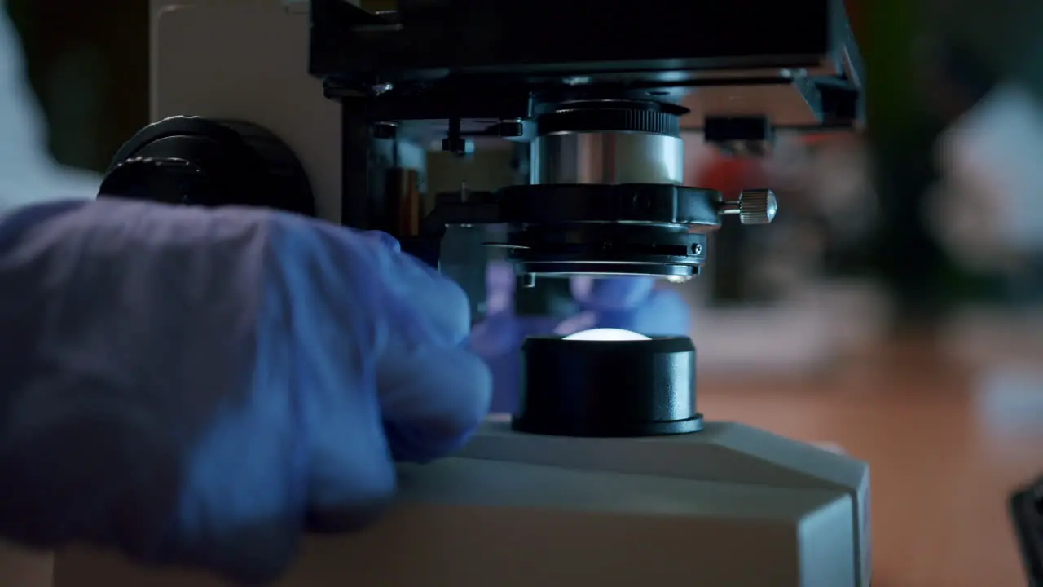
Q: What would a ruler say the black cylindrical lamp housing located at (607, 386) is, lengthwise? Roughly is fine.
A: 0.05 m.
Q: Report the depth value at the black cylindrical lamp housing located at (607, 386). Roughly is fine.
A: 0.43 m.
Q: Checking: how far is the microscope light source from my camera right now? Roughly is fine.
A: 0.45 m.
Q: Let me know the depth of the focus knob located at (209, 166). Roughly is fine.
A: 0.44 m.
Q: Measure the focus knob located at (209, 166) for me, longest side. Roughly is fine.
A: 0.06 m.
